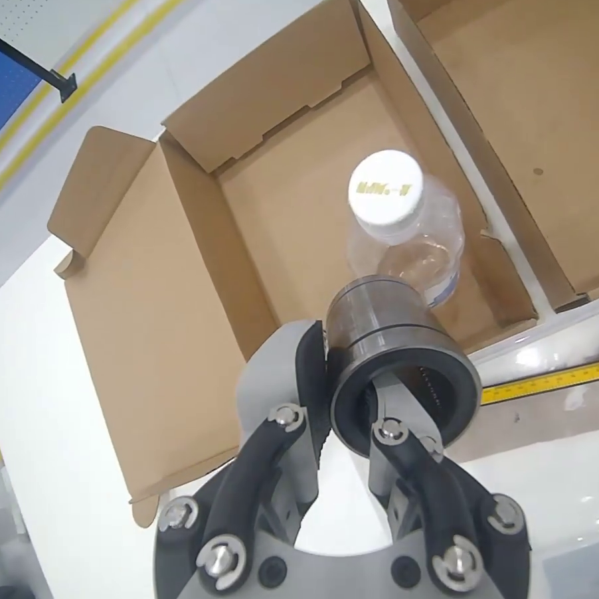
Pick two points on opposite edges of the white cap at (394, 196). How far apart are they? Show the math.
True size: about 2.9 cm
Endpoints: (350, 180), (418, 205)
Apparent size = sqrt((418 - 350)^2 + (205 - 180)^2) = 72 px
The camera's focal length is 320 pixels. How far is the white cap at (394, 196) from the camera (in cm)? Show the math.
Distance from the camera = focal length * true size / apparent size = 320 * 2.9 / 72 = 12.9 cm
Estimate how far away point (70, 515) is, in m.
0.434
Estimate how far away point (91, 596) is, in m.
0.425
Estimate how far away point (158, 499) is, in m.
0.360
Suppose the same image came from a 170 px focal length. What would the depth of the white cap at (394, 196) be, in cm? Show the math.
Distance from the camera = focal length * true size / apparent size = 170 * 2.9 / 72 = 6.8 cm
